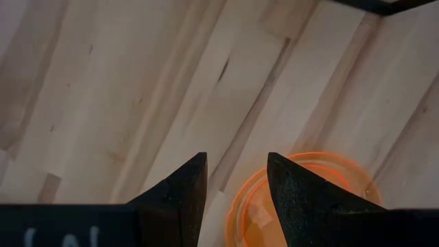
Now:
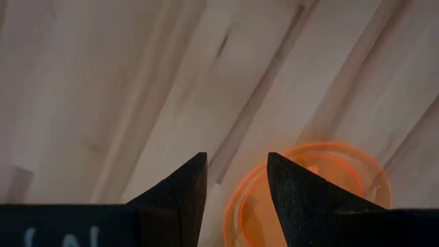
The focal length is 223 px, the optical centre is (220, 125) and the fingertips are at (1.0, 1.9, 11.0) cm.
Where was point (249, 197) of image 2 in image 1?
[250, 203]
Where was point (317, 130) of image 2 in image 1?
[308, 141]
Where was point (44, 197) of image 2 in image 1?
[68, 200]
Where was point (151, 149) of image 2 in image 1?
[163, 157]
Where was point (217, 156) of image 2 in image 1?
[219, 166]
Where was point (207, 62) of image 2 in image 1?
[211, 84]
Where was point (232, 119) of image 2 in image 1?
[233, 132]
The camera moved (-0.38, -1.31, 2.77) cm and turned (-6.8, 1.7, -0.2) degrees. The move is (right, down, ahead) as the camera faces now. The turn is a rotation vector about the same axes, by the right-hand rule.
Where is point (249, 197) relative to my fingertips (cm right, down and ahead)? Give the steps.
In image 1: (250, 203)
Lens distortion: small
Corrected for the turn = (250, 203) rotated by (6.8, -1.7, 0.2) degrees = (242, 174)
Disparity in y = 174 - 197 = -23 px
Pixels from centre = 174 - 125 = 49 px
Depth = (focal length * move down - pixels from centre * move ahead) / disparity = (223 * (-1.31) - 49 * 2.77) / (-23) = (-292.13 - 135.73) / (-23) = -427.86 / (-23) = 18.6 cm
Right of the camera = (x - centre x) * depth / focal length = (249 - 220) * 18.6 / 223 = 2.4 cm
Down from the camera = (y - centre y) * depth / focal length = (197 - 125) * 18.6 / 223 = 6.0 cm
From the fingertips = (right, down, depth) - fingertips = (2.4, 6.0, 18.6) - (1.0, 1.9, 11.0) = (1.4, 4.1, 7.6) cm
Between the fingers? no
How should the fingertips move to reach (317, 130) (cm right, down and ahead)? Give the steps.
In image 1: (308, 141)
Lens distortion: small
Corrected for the turn = (308, 141) rotated by (6.8, -1.7, 0.2) degrees = (300, 115)
Disparity in x = 300 - 317 = -17 px
Pixels from centre = 300 - 220 = 80 px
Depth = (focal length * move right - pixels from centre * move ahead) / disparity = (223 * (-0.38) - 80 * 2.77) / (-17) = (-84.74 - 221.6) / (-17) = -306.34 / (-17) = 18.0 cm
Right of the camera = (x - centre x) * depth / focal length = (317 - 220) * 18.0 / 223 = 7.8 cm
Down from the camera = (y - centre y) * depth / focal length = (130 - 125) * 18.0 / 223 = 0.4 cm
From the fingertips = (right, down, depth) - fingertips = (7.8, 0.4, 18.0) - (1.0, 1.9, 11.0) = (6.8, -1.5, 7.0) cm
Between the fingers? no
